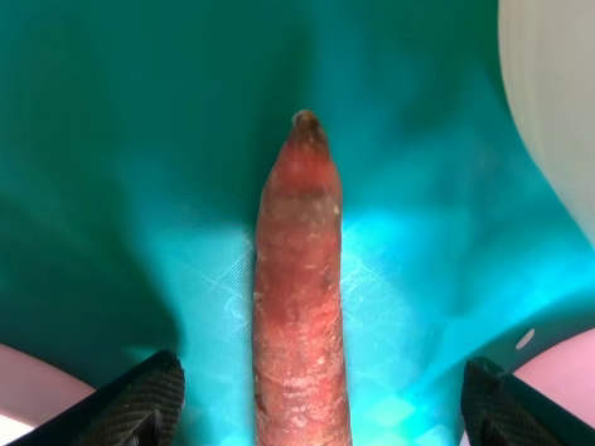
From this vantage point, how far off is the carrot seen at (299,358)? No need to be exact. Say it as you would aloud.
three inches

